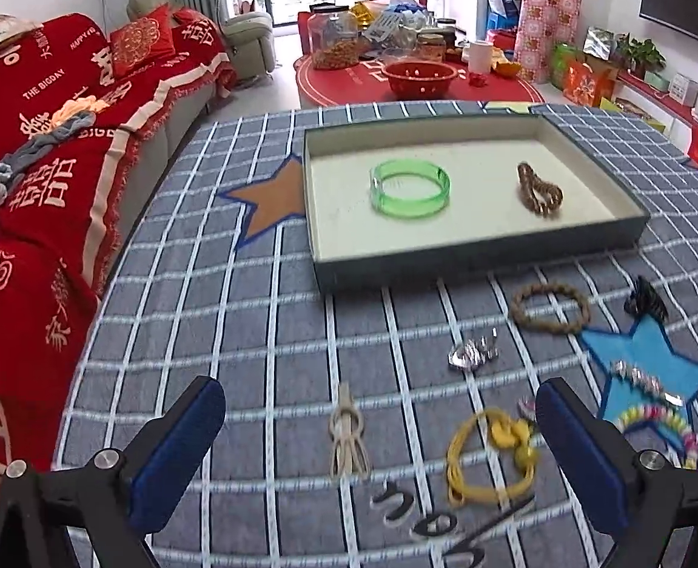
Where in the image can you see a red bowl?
[418, 76]

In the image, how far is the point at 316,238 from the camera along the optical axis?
27.4 centimetres

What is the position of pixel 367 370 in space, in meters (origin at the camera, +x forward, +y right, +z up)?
(0.216, 0.011, -0.051)

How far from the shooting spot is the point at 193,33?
1582mm

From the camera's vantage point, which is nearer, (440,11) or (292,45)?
(292,45)

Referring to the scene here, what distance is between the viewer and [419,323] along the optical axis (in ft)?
0.768

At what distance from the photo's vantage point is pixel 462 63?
102.7cm

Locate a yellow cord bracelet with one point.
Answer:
(492, 456)

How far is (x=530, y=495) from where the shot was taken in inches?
6.00

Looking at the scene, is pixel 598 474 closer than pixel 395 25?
Yes

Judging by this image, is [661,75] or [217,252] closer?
[217,252]

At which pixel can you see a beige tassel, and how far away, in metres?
(347, 434), 0.188 metres

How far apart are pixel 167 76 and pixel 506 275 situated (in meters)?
1.636

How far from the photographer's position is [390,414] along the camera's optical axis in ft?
0.641

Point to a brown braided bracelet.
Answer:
(550,307)

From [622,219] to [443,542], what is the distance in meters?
0.263

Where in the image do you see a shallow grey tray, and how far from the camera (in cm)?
(473, 255), 24.7 cm

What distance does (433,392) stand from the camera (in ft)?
0.660

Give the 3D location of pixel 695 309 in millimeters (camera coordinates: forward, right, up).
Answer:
(206, 279, -24)

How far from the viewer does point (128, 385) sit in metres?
0.219

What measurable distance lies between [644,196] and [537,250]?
0.680ft

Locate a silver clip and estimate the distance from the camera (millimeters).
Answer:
[473,351], 214 millimeters

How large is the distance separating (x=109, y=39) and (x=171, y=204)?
2.131m
